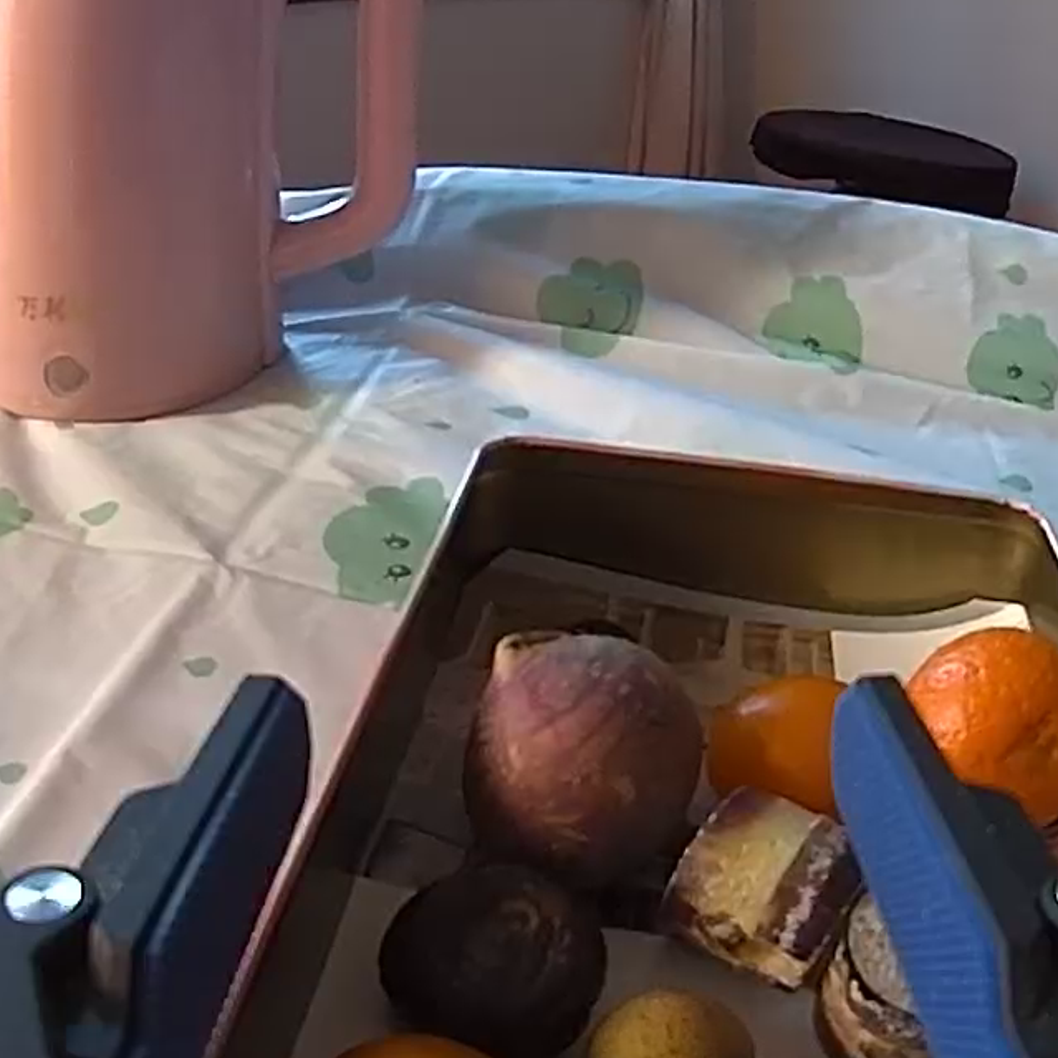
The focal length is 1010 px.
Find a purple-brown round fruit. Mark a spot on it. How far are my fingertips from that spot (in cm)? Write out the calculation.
Where the fingertips would meet: pixel (566, 700), depth ≈ 13.1 cm
Purple-brown round fruit: pixel (581, 762), depth ≈ 16.6 cm
Forward = object depth − fingertip depth = 16.6 − 13.1 = 3.5 cm
Right of the fingertips ≈ 0.3 cm
Down from the fingertips ≈ 2.1 cm
Distance = √(forward² + right² + down²) = √(3.5² + 0.3² + 2.1²) = 4.1 cm
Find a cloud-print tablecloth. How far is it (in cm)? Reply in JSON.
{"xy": [764, 331], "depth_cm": 42.8}
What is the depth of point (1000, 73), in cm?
224.1
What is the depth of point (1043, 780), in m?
0.178
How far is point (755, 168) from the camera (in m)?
2.492
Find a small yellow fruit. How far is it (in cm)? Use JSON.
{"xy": [668, 1055], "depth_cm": 13.4}
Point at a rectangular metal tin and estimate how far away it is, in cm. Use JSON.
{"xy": [764, 489], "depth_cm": 25.7}
